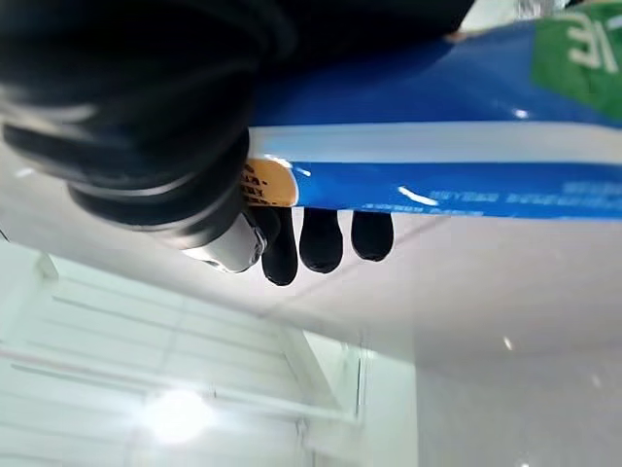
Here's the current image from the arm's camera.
How far are the point at (359,249) and the point at (407,53) from each other? Use cm. -> 7.9 cm
what's the real distance the point at (332,200) to the point at (374,108)
Use cm. -> 2.7 cm
Compute the depth of the point at (332,200) in camera coordinates. Use cm. -> 8.6 cm
What distance separates the point at (500,135) from the camera? Use cm. -> 6.1 cm
Depth estimate for the point at (359,249), please. Use cm. -> 13.4 cm
What's the distance from my viewpoint to the point at (374,108)? Use cm. -> 6.7 cm
